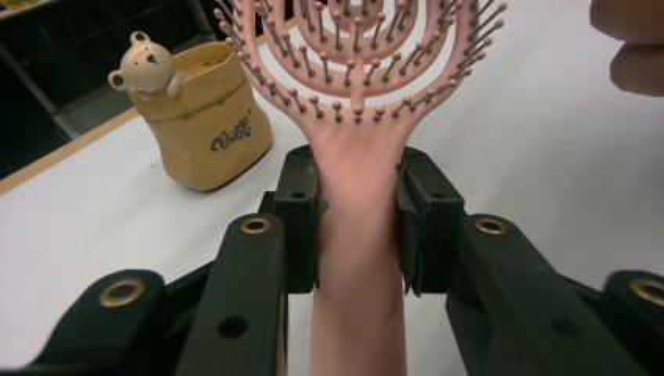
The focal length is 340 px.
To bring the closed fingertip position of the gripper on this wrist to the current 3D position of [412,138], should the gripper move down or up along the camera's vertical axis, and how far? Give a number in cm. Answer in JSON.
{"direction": "up", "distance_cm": 3.7}

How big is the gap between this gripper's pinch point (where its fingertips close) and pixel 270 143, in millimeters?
168

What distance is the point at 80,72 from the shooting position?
1.391 meters

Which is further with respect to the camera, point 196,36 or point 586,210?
point 196,36

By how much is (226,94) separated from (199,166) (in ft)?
0.168

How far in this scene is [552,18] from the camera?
33.6cm

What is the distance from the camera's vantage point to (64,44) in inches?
52.60

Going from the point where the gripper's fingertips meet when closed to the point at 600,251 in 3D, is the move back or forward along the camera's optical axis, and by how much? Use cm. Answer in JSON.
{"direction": "forward", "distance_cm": 3.9}

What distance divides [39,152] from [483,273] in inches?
68.67

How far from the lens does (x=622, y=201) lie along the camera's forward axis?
16.7cm

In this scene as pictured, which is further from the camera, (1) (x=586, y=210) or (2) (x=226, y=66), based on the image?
(2) (x=226, y=66)

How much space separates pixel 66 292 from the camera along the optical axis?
205 millimetres

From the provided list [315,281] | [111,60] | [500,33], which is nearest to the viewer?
[315,281]

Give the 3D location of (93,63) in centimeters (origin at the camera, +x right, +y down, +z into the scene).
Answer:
(-100.7, -52.6, 141.9)

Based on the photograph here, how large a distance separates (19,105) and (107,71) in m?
0.344

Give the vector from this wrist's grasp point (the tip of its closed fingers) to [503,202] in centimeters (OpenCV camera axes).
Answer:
(8.2, 0.6, 7.0)

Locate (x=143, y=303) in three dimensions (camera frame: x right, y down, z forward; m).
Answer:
(-0.032, 0.019, 0.057)

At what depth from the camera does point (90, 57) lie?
4.612ft

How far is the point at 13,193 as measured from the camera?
1.044 feet

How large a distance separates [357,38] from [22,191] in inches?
14.63

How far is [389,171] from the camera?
9.8cm

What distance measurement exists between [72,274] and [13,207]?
0.481 ft

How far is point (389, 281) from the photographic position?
94 millimetres

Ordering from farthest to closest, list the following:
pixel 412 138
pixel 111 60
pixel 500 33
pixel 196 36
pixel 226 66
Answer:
pixel 196 36 > pixel 111 60 > pixel 500 33 > pixel 412 138 > pixel 226 66

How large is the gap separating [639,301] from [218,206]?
8.66 inches

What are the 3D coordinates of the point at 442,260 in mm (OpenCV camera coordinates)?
(27, 17, 82)

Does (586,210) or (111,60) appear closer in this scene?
(586,210)
